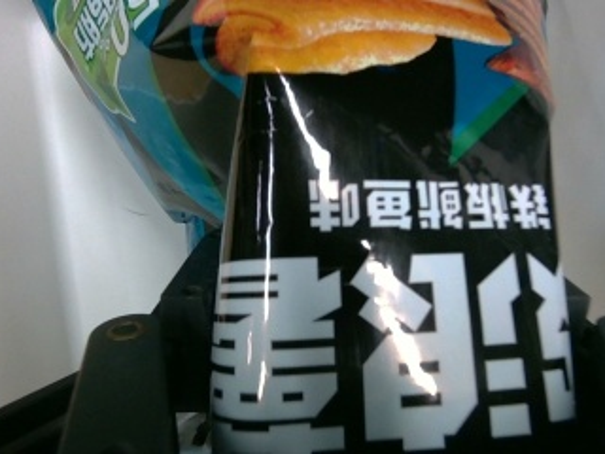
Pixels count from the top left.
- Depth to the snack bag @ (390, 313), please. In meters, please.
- Roughly 0.058 m.
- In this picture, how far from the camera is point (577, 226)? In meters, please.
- Roughly 0.147 m.
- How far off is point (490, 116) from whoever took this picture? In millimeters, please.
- 62 mm from the camera.
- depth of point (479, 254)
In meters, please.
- About 0.060 m from the camera.
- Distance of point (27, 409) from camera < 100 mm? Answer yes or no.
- yes
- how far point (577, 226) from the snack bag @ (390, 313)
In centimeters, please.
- Close to 12.7 cm.
